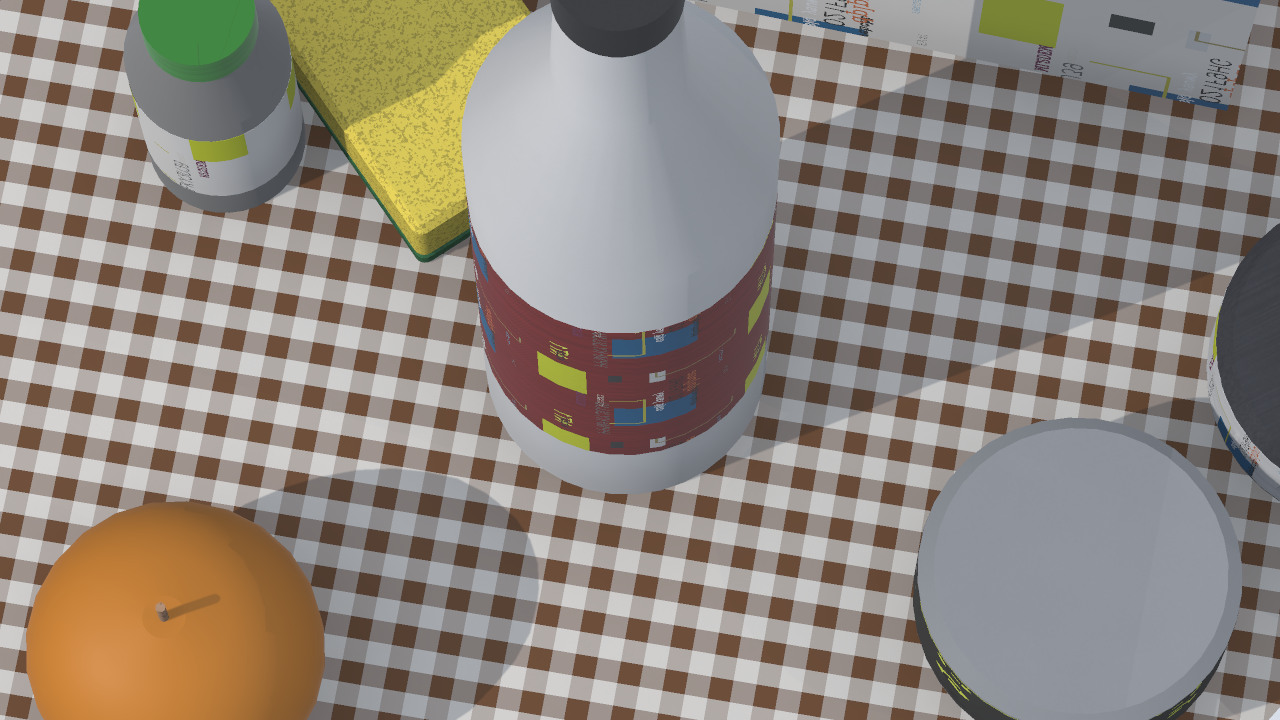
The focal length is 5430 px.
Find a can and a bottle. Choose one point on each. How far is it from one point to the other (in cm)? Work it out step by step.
Can: at (1076, 577), depth ≈ 141.7 cm
Bottle: at (623, 237), depth ≈ 126.7 cm
Gap across the image ≈ 14.5 cm
Depth gap = 141.7 - 126.7 = 15.0 cm
Straight-line distance = √(gap across the image² + depth gap²) = √(14.5² + 15.0²) = 20.9 cm
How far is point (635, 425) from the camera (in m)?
1.395
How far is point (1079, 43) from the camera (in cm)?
146.5
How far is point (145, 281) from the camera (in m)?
1.478
